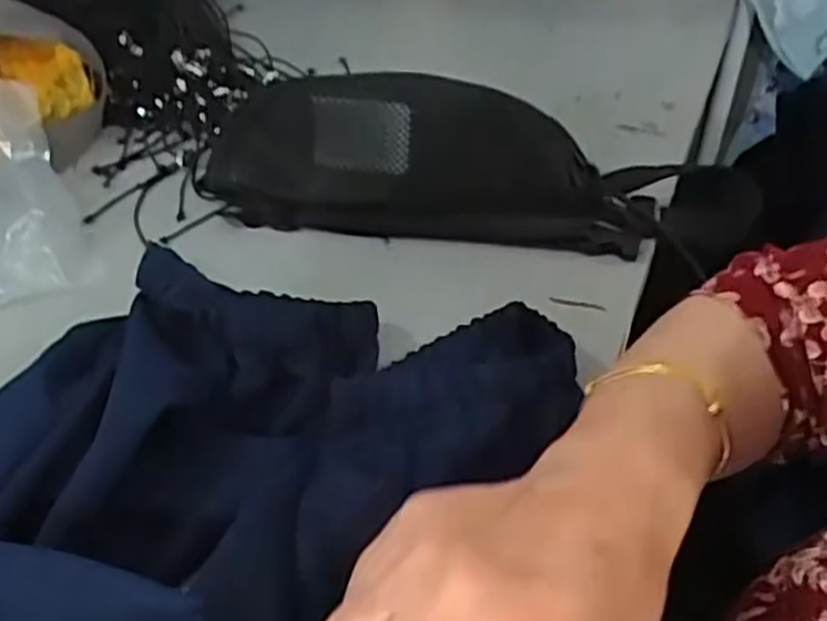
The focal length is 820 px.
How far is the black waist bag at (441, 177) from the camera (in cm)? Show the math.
Edge pixels: (219, 133), (676, 174)
Actual size: about 33.1 cm
Size in pixels = sqrt((676 - 219)^2 + (174 - 133)^2) = 459 px
Depth = focal length * actual size / size in pixels = 820 * 33.1 / 459 = 59.1 cm
